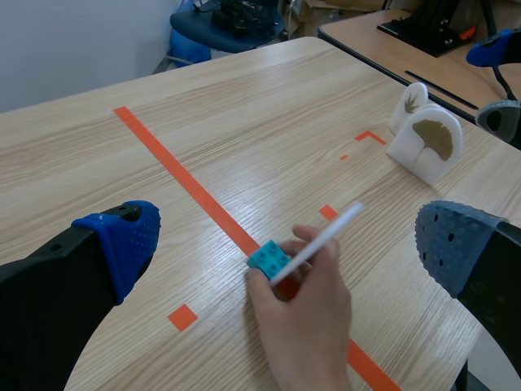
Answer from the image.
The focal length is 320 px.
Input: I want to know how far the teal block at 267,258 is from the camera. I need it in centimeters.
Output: 32.1 centimeters
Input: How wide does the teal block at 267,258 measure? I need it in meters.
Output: 0.032 meters
